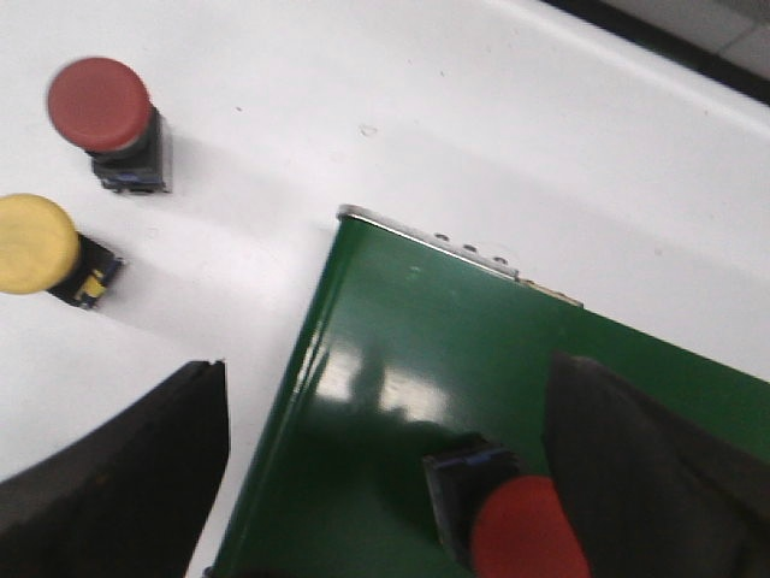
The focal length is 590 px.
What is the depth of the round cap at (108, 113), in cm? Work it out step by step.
Physical size ≈ 3.9 cm
Edges: (63, 68), (134, 139)
Size in the image = √((134 − 63)² + (139 − 68)²) = 100 px
Depth = focal length × physical size / size in the image = 590 × 3.9 / 100 = 23.0 cm
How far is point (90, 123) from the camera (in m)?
0.234
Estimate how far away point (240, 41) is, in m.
0.327
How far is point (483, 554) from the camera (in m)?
0.170
